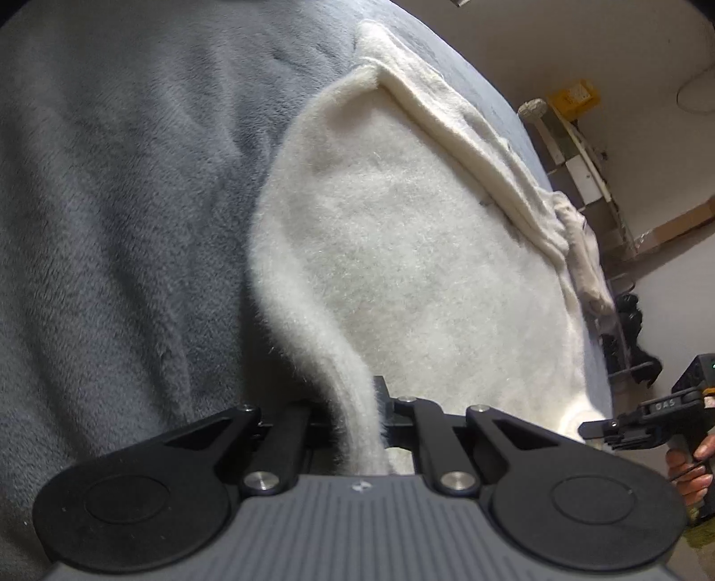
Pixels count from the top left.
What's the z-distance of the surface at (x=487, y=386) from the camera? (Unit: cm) Roughly 22.8 centimetres.
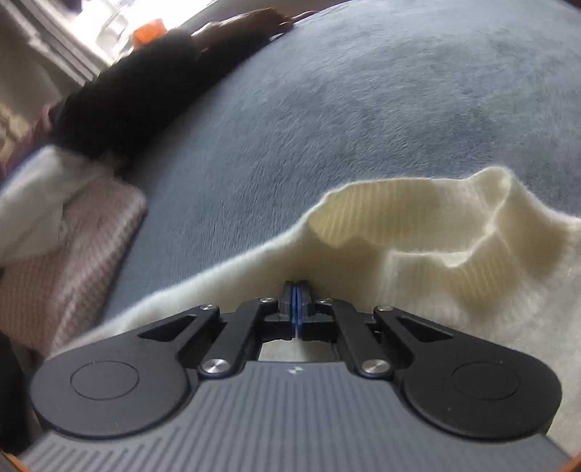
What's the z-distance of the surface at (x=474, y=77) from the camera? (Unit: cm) Roughly 17.9 centimetres.
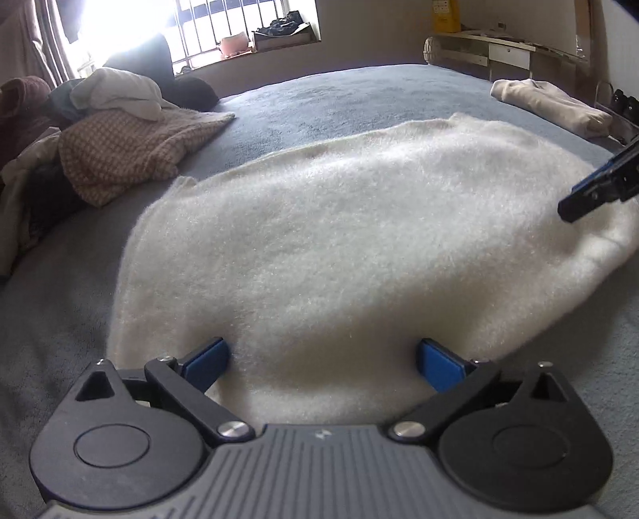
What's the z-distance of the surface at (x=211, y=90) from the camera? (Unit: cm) Roughly 73.4 centimetres.
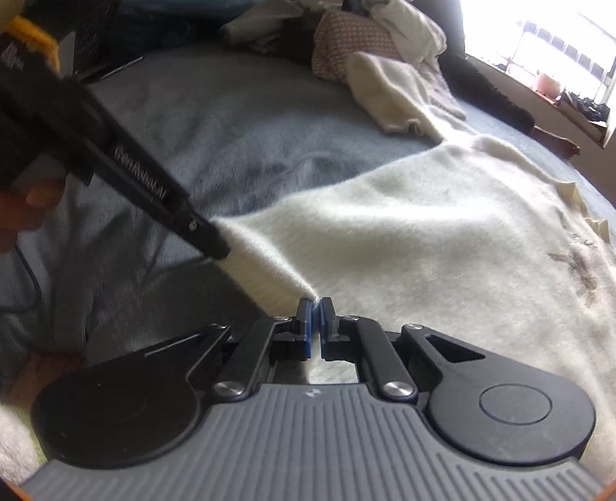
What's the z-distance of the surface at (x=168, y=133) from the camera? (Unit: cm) Roughly 30.2 centimetres.
